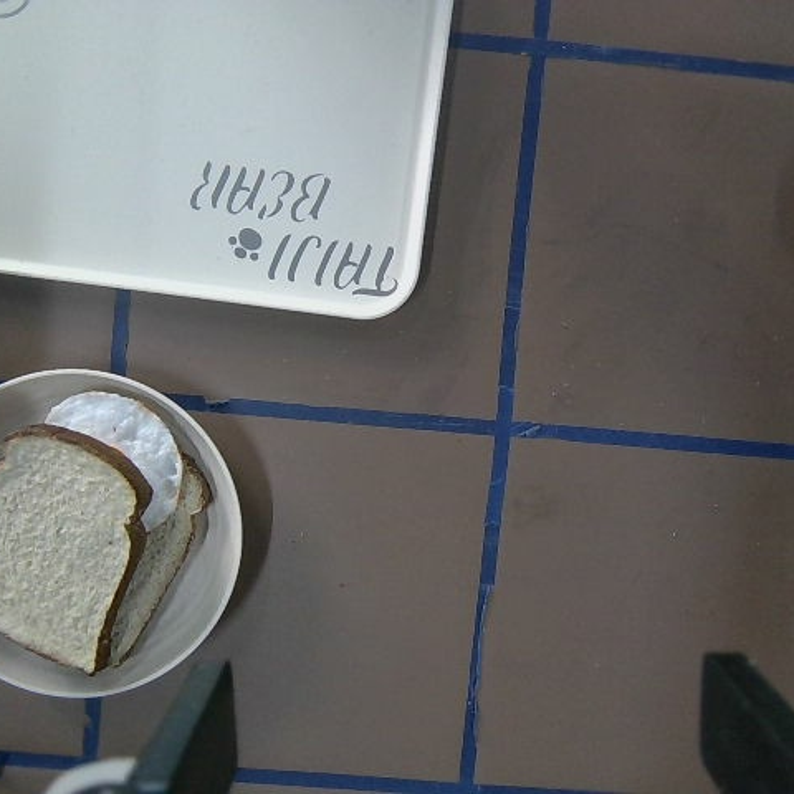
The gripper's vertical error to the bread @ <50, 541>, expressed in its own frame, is 5.8 centimeters down.
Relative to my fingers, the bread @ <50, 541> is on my left.
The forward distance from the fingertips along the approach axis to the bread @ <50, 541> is 28.0 centimeters.
